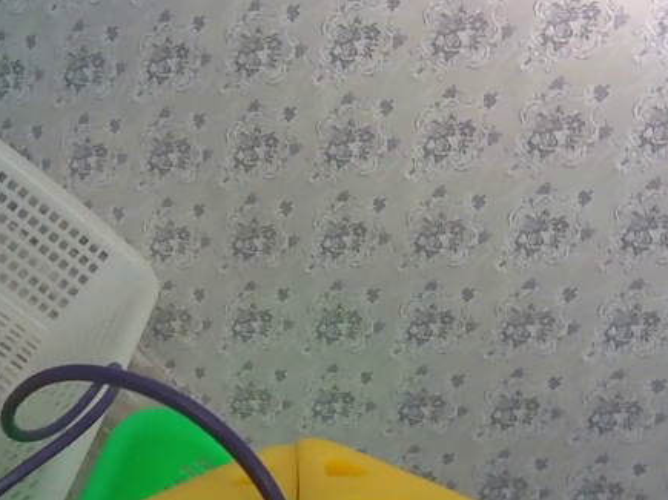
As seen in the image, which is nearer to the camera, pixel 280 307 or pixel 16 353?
pixel 16 353

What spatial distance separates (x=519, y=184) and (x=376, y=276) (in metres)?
0.15

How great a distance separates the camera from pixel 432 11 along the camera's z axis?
0.51 m

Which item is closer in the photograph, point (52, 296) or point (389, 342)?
point (52, 296)

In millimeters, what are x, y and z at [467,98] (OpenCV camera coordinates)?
(113, -129, 519)

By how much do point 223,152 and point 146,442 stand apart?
10.85 inches

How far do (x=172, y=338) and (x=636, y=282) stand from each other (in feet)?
1.45

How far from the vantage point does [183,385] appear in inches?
24.78

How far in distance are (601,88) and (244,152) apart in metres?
0.31

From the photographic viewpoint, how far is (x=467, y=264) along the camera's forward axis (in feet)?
1.82

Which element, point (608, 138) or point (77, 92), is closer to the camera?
point (608, 138)

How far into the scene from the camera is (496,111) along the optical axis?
51.8 cm

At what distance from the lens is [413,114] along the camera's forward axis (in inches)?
20.77

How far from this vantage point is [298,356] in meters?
0.60

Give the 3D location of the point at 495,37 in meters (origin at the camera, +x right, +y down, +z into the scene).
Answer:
(0.133, -0.176, 0.503)

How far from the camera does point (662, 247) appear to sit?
52.7cm

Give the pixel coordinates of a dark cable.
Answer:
(103, 370)

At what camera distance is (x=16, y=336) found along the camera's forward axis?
0.48m
